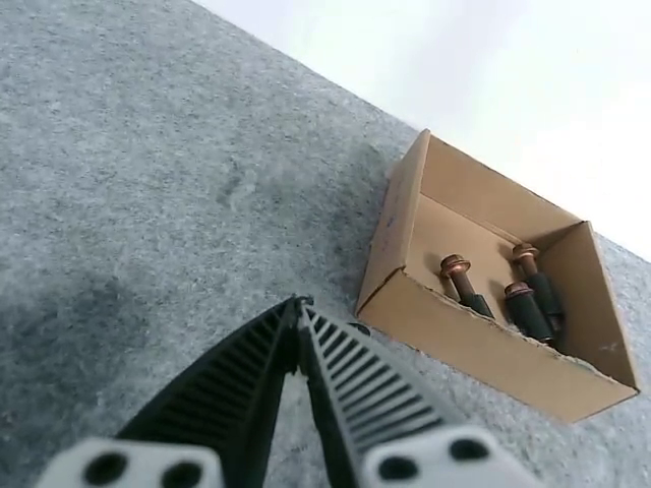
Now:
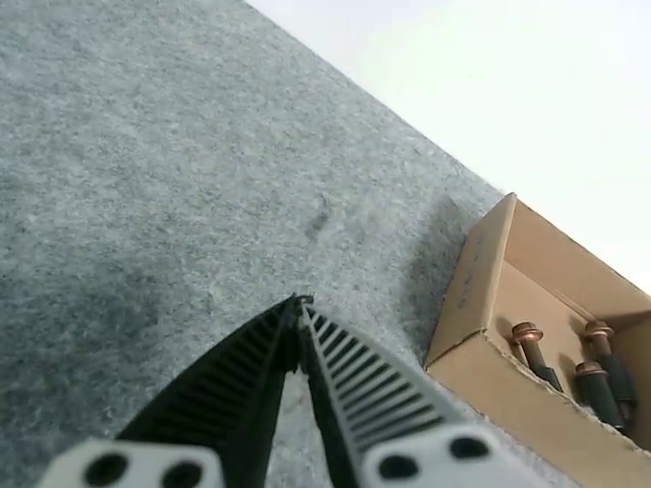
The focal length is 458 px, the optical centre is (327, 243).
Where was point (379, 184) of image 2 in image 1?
[294, 140]
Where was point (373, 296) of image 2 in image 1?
[296, 253]
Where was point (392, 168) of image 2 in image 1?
[306, 122]
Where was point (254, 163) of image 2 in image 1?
[153, 134]
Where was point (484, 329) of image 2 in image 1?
[403, 266]
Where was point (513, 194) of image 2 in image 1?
[426, 130]
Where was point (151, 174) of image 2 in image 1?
[31, 160]
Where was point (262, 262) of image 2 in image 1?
[171, 236]
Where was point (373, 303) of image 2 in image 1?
[296, 260]
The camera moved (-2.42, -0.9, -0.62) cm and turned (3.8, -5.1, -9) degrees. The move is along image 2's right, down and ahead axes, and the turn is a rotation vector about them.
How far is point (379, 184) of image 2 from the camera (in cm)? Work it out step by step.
Match in image 1: (294, 140)
Lens distortion: small
Corrected for the turn = (294, 140) rotated by (-3.8, 5.1, 9) degrees = (349, 171)
Parallax in x = 349 − 379 = -30 px
Pixels from centre = 349 − 327 = 22 px
Depth = (focal length × move right − pixels from centre × move ahead) / parallax = (458 × (-2.42) − 22 × (-0.62)) / (-30) = (-1108.36 − (-13.64)) / (-30) = -1094.72 / (-30) = 36.5 cm
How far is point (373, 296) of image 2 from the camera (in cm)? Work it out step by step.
Match in image 1: (296, 253)
Lens distortion: small
Corrected for the turn = (296, 253) rotated by (-3.8, 5.1, 9) degrees = (333, 282)
Parallax in x = 333 − 373 = -40 px
Pixels from centre = 333 − 327 = 6 px
Depth = (focal length × move right − pixels from centre × move ahead) / parallax = (458 × (-2.42) − 6 × (-0.62)) / (-40) = (-1108.36 − (-3.72)) / (-40) = -1104.64 / (-40) = 27.6 cm
